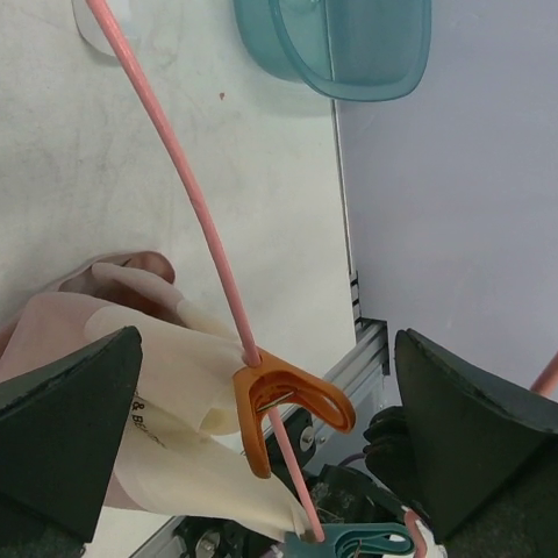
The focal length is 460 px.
Reading the photo as a north-up map, which of the teal clip at (348, 539) or the orange clip at (276, 383) would you reach first when walking in from its northern edge?
A) the orange clip
B) the teal clip
Answer:
A)
Which of the teal clip at (348, 539) or the orange clip at (276, 383) has the larger y coordinate if y increases downward in the image?
A) the orange clip
B) the teal clip
Answer:
B)
